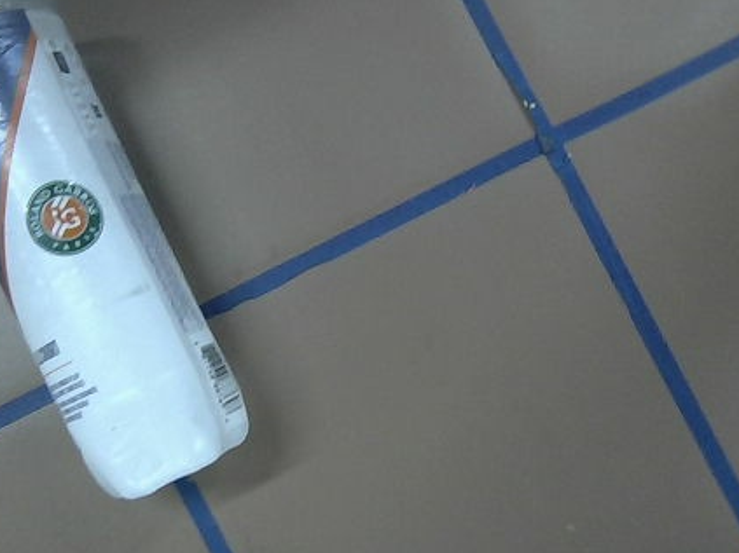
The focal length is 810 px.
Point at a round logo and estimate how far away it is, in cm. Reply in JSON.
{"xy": [62, 213], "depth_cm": 32.4}
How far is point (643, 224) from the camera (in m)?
0.404
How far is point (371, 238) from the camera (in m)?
0.402
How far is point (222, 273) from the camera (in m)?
0.400
